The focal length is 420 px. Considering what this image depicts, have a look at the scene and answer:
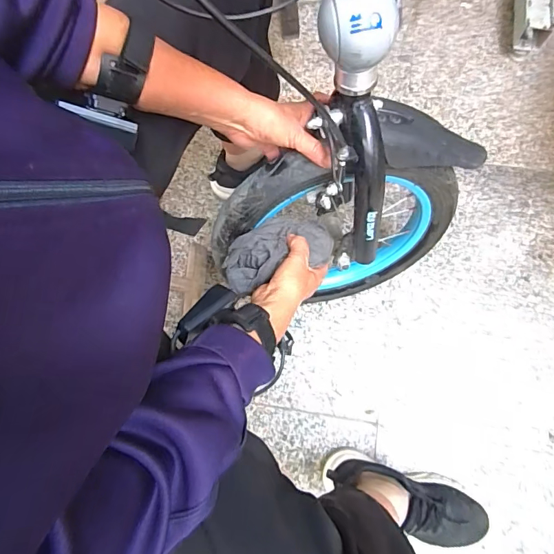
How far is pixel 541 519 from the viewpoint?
66.4cm

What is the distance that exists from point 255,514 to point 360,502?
0.21 m

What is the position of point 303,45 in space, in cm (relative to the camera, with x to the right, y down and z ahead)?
(5.5, -48.4, 86.0)

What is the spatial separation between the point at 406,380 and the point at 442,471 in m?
0.14

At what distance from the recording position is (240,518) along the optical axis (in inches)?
12.66

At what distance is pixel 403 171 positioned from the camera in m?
0.48

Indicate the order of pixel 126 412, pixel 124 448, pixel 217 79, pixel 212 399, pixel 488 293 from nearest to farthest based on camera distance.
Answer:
pixel 126 412 < pixel 124 448 < pixel 212 399 < pixel 217 79 < pixel 488 293

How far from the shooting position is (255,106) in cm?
40.3

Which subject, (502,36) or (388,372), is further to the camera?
(502,36)

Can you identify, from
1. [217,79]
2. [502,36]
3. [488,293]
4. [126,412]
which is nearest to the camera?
[126,412]

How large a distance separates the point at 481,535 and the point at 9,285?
0.72 metres

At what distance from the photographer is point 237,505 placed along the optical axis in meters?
0.33

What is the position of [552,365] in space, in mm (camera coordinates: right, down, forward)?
(459, 146, 713)

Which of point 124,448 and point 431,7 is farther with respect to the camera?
point 431,7

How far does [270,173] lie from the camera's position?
468mm

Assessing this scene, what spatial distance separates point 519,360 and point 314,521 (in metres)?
0.55

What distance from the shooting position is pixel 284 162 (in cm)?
46.4

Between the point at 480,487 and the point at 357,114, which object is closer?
the point at 357,114

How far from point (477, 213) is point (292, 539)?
0.66m

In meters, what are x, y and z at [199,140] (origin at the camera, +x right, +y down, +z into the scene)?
(-0.152, -0.272, 0.825)

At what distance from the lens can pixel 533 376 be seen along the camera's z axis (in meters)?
0.71

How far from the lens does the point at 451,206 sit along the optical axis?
0.57m

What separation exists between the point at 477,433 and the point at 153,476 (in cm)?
59.6
